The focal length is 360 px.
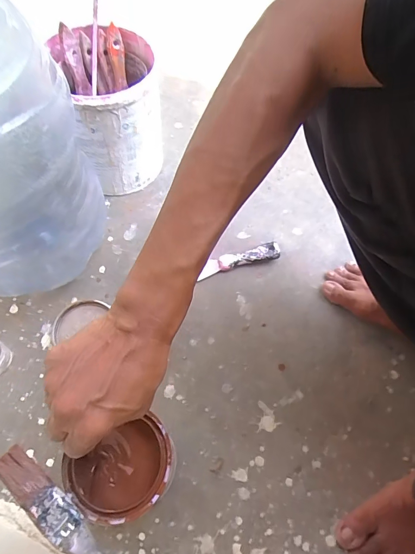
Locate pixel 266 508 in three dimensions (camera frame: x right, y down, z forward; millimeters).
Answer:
(73, 285, 442)

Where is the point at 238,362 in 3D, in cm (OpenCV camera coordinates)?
(4.5, 12.4, 51.9)

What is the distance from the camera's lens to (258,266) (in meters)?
0.586

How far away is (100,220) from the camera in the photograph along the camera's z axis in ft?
1.702

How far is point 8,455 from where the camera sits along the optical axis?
0.268 m

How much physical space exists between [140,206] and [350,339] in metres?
0.408

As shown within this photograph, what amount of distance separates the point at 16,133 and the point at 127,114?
22.4 centimetres

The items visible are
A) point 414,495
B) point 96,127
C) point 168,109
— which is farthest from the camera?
point 168,109

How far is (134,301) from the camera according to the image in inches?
10.72

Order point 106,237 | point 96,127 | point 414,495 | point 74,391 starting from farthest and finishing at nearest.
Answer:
point 106,237 → point 96,127 → point 414,495 → point 74,391

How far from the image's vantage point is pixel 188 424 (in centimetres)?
48.1

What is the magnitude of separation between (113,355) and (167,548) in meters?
0.300

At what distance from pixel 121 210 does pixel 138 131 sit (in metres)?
0.138

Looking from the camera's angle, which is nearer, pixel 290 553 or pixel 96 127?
pixel 290 553

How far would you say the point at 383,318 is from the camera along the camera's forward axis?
0.532m

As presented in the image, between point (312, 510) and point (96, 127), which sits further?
point (96, 127)

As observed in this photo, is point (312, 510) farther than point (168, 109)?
No

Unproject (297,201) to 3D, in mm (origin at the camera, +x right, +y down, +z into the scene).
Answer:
(165, -139, 657)

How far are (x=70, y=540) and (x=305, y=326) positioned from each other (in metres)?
0.398

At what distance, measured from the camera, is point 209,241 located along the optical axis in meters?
0.268

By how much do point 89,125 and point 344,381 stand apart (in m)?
0.513

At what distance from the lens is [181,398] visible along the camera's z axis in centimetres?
49.5

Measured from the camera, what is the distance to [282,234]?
0.623m
